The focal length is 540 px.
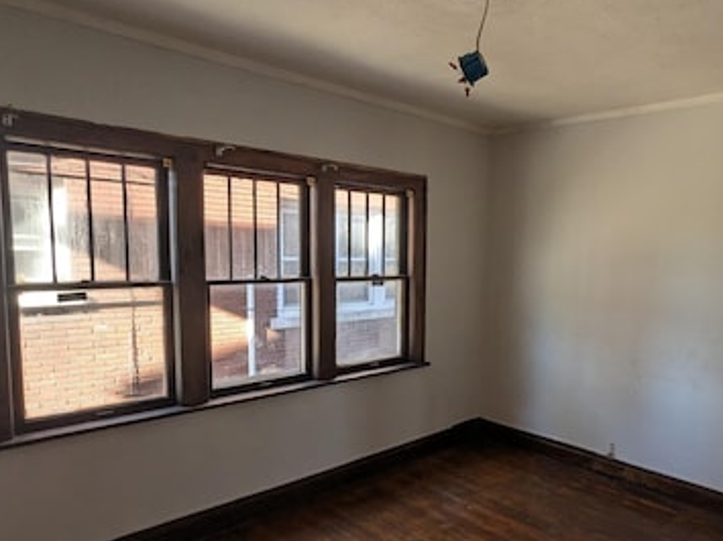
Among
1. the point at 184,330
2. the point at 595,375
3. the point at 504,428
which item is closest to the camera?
the point at 184,330

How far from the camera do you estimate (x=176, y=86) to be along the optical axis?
10.0 feet

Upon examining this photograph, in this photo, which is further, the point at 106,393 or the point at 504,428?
the point at 504,428

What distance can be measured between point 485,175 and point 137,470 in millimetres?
3257

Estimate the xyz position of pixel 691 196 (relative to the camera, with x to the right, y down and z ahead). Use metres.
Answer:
(2.15, -0.49, 3.19)

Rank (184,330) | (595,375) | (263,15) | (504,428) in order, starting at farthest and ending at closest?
(504,428), (595,375), (184,330), (263,15)

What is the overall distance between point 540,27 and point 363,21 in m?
0.79

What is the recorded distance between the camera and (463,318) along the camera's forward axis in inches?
176

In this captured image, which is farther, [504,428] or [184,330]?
[504,428]

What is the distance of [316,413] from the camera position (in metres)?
3.61

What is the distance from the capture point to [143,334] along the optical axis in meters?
3.07

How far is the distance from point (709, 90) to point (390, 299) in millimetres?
2565

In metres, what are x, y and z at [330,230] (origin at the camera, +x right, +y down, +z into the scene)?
(-0.16, -0.25, 3.63)

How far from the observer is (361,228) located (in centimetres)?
391

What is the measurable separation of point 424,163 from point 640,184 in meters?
1.57

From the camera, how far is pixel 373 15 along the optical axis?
2427 millimetres

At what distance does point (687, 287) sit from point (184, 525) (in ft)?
11.0

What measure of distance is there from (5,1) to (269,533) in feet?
9.26

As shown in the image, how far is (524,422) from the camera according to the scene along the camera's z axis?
4.27m

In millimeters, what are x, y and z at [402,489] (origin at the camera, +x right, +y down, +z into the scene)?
(301, 1505, 3606)

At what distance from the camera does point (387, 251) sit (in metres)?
4.08

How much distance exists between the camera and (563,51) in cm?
262

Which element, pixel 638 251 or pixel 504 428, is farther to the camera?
pixel 504 428
